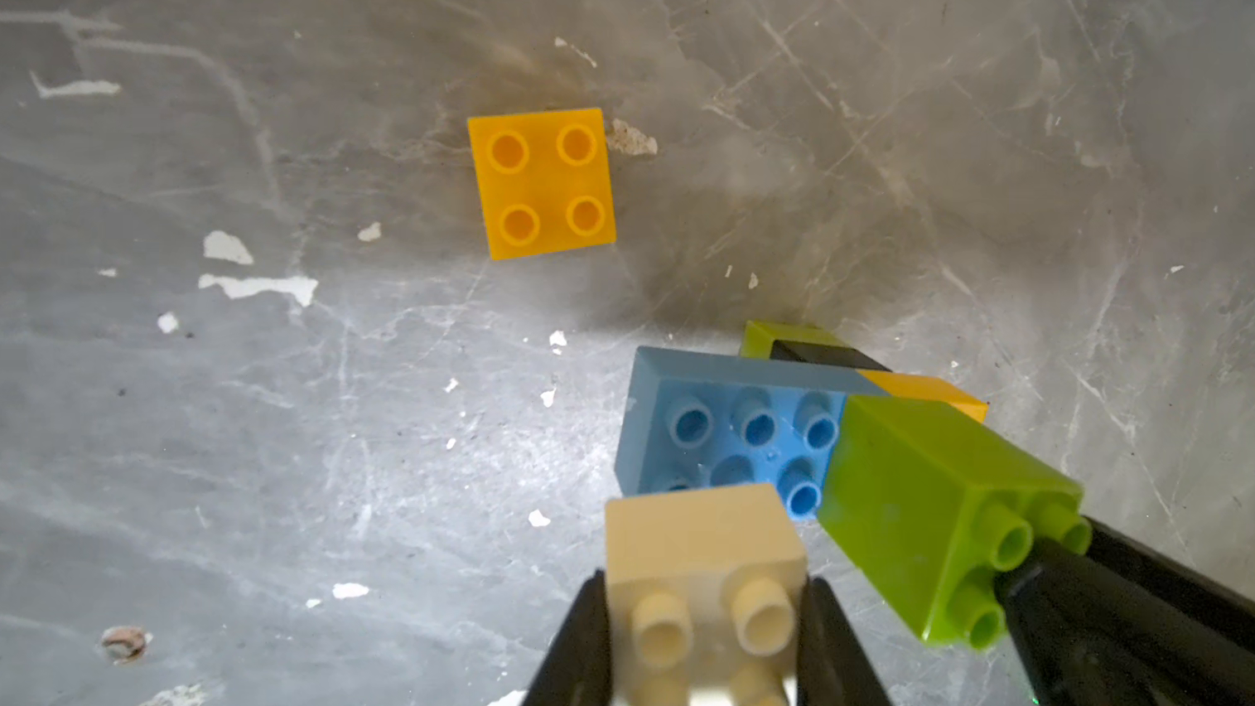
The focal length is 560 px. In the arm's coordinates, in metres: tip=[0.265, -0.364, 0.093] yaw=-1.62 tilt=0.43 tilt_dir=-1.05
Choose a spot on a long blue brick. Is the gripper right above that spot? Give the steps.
Long blue brick: at (725, 420)
Where the gripper would land: (693, 614)
Offset right in the picture ~ 0.018 m
Offset up in the picture ~ 0.020 m
Picture right, in the arm's axes = (cos(yaw), sin(yaw)) = (cos(-1.62), sin(-1.62)) = (-0.049, -0.999)
Picture up, in the arm's axes = (-sin(yaw), cos(yaw)) = (0.999, -0.049)
Move = offset right * picture right + offset up * picture up = 0.018 * (-0.049, -0.999) + 0.020 * (0.999, -0.049) = (0.019, -0.019) m
New position = tip + move = (0.265, -0.364) + (0.019, -0.019) = (0.284, -0.383) m
Length of the move = sqrt(0.019**2 + (-0.019)**2) = 0.027 m
Lined up (within 0.02 m)? 0.027 >= 0.02, so no
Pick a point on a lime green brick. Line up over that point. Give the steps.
Lime green brick: at (940, 503)
Where the gripper would land: (693, 614)
Offset right in the picture ~ 0.045 m
Offset up in the picture ~ 0.014 m
Picture right, in the arm's axes = (cos(yaw), sin(yaw)) = (cos(-1.62), sin(-1.62)) = (-0.049, -0.999)
Picture up, in the arm's axes = (-sin(yaw), cos(yaw)) = (0.999, -0.049)
Move = offset right * picture right + offset up * picture up = 0.045 * (-0.049, -0.999) + 0.014 * (0.999, -0.049) = (0.012, -0.046) m
New position = tip + move = (0.265, -0.364) + (0.012, -0.046) = (0.277, -0.410) m
Length of the move = sqrt(0.012**2 + (-0.046)**2) = 0.048 m
Lined up to begin with (within 0.02 m)? 0.048 >= 0.02, so no
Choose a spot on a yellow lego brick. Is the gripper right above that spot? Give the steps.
Yellow lego brick: at (543, 171)
Where the gripper would land: (693, 614)
Offset right in the picture ~ -0.012 m
Offset up in the picture ~ 0.068 m
Picture right, in the arm's axes = (cos(yaw), sin(yaw)) = (cos(-1.62), sin(-1.62)) = (-0.049, -0.999)
Picture up, in the arm's axes = (-sin(yaw), cos(yaw)) = (0.999, -0.049)
Move = offset right * picture right + offset up * picture up = -0.012 * (-0.049, -0.999) + 0.068 * (0.999, -0.049) = (0.069, 0.009) m
New position = tip + move = (0.265, -0.364) + (0.069, 0.009) = (0.334, -0.355) m
Length of the move = sqrt(0.069**2 + 0.009**2) = 0.070 m
Lined up (within 0.02 m)? 0.070 >= 0.02, so no
